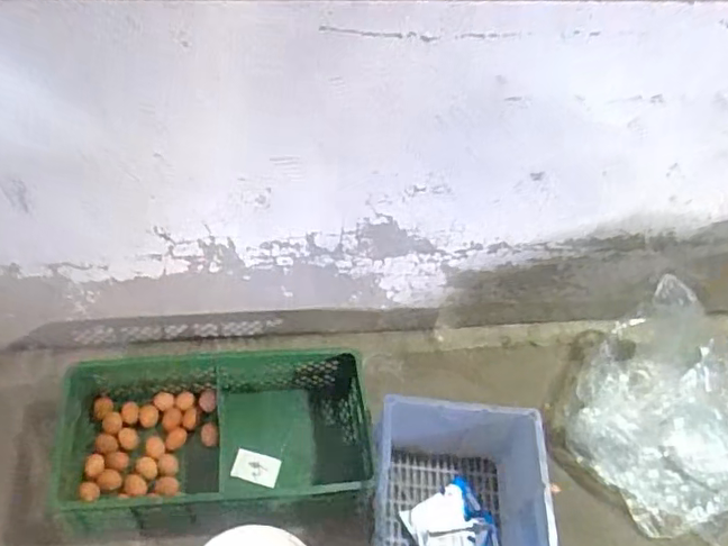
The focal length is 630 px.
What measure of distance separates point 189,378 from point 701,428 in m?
1.116

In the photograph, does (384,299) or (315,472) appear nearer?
(315,472)

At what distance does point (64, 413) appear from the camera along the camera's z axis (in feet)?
4.241

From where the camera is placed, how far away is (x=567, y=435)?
1410mm

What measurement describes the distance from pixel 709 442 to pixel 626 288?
0.384 m

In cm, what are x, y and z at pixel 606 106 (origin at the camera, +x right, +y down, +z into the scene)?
(45.1, -31.1, 125.8)

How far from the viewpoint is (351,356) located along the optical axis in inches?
52.35

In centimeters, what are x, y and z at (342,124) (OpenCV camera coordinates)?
(-4.0, -25.0, 108.7)

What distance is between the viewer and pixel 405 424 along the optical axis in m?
1.355

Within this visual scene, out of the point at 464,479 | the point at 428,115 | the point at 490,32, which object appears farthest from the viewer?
the point at 464,479

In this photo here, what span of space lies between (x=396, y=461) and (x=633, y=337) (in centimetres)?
66.0

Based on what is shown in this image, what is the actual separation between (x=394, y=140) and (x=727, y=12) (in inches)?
21.69

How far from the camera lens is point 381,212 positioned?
1.304 metres

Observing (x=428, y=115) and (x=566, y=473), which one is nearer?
(x=428, y=115)

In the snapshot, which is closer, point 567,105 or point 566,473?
point 567,105

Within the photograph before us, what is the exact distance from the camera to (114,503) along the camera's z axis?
3.646ft

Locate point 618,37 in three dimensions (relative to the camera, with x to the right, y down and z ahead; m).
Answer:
(0.416, -0.386, 1.111)

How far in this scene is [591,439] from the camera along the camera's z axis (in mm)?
1394

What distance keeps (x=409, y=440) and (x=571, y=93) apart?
0.754 metres

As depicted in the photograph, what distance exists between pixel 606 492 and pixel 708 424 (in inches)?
10.54

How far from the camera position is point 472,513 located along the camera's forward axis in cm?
128.6

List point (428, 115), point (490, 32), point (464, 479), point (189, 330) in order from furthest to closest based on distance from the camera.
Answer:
point (189, 330) → point (464, 479) → point (428, 115) → point (490, 32)

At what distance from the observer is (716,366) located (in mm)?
1456
